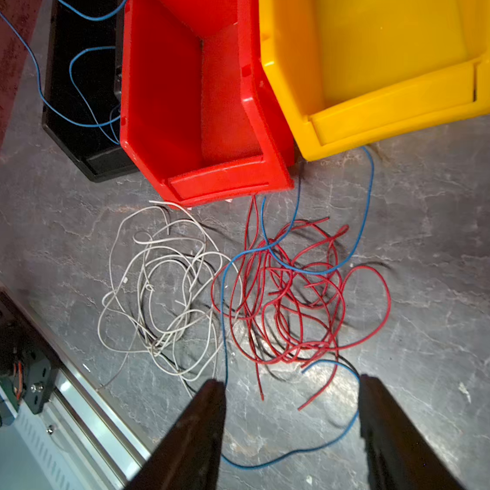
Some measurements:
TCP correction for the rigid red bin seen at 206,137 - left 8.1 centimetres / up 3.4 centimetres
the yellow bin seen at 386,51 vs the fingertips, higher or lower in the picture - higher
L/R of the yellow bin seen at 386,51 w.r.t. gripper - right
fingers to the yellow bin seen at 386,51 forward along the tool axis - 18.4 centimetres
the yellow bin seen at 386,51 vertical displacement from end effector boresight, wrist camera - up 10.0 centimetres
